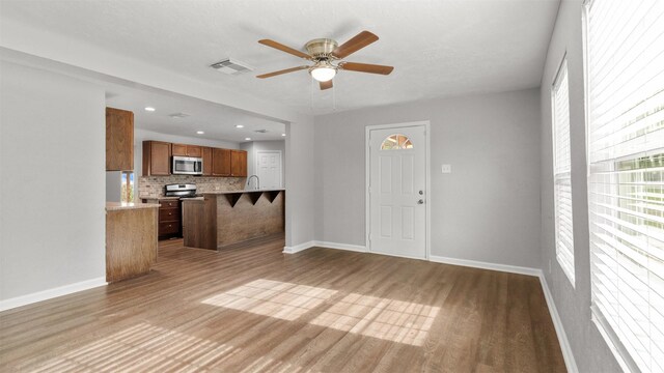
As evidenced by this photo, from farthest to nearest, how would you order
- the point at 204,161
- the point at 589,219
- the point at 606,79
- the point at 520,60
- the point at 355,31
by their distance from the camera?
the point at 204,161 > the point at 520,60 > the point at 355,31 > the point at 589,219 > the point at 606,79

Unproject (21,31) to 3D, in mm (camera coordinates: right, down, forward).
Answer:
(-2370, -1183, 2439)

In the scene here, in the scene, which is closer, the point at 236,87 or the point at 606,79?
the point at 606,79

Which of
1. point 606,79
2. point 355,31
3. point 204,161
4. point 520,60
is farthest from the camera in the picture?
point 204,161

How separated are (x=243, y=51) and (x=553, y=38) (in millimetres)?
2623

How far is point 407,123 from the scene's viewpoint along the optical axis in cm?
484

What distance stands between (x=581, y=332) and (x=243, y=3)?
2.85 m

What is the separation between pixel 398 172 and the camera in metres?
4.96

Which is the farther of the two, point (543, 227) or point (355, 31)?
point (543, 227)

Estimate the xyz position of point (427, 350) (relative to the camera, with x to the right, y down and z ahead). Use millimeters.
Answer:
(672, 1152, 2240)

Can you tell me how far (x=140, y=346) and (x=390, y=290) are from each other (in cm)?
234

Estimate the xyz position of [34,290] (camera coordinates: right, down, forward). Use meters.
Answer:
(-2.89, 1.01, 3.11)

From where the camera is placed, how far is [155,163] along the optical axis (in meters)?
6.96

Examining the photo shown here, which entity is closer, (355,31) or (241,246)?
(355,31)

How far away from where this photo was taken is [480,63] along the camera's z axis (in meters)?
3.26

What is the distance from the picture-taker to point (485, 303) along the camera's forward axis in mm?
3100

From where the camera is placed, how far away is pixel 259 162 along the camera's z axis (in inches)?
363

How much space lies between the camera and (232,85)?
393 cm

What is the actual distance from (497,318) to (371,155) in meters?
3.03

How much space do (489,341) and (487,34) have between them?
2.42m

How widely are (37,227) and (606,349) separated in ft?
14.4

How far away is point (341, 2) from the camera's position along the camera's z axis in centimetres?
219

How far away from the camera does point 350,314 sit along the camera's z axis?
286 centimetres
